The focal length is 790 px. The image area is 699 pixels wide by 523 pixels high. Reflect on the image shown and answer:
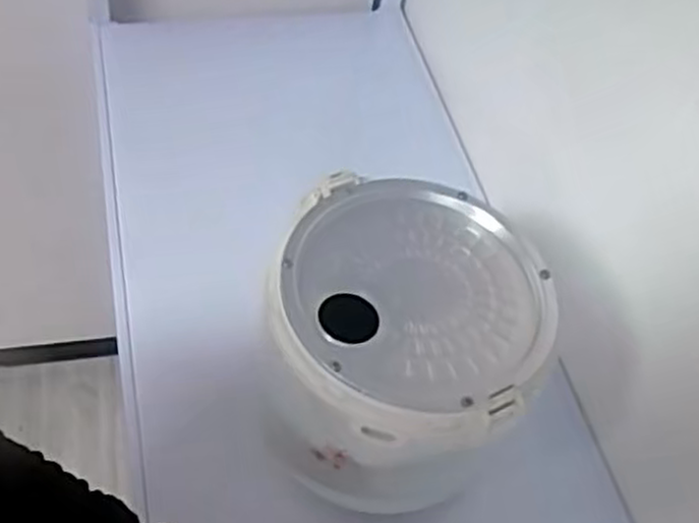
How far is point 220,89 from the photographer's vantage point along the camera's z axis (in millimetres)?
1175

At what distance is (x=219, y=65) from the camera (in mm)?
1144

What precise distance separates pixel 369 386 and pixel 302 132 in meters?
0.784

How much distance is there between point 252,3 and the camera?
1.131 meters

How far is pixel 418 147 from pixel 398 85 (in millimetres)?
115

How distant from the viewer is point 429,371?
52.5 centimetres

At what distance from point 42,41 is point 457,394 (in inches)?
32.61

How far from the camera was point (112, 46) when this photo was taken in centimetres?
107.4

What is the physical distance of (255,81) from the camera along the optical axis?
1.167 metres

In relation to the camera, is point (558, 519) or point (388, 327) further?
point (558, 519)

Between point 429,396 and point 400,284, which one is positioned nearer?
point 429,396

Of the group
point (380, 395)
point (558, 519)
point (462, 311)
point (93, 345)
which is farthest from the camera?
point (93, 345)

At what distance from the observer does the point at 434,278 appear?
573mm

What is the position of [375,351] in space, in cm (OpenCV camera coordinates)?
(1.7, 6.0, 52.8)

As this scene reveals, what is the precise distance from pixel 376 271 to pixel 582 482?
0.282 meters

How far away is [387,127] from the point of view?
124.2cm

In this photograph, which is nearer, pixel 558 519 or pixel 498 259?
pixel 498 259

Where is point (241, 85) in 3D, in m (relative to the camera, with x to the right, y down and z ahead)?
(-0.160, -0.261, 1.174)

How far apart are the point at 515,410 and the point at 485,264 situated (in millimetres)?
112

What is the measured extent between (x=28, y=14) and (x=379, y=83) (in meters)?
0.505

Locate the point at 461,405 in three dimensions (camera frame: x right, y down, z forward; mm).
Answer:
(69, 90, 505)

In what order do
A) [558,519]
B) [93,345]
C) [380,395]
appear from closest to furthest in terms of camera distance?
[380,395]
[558,519]
[93,345]

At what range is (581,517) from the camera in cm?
69.0
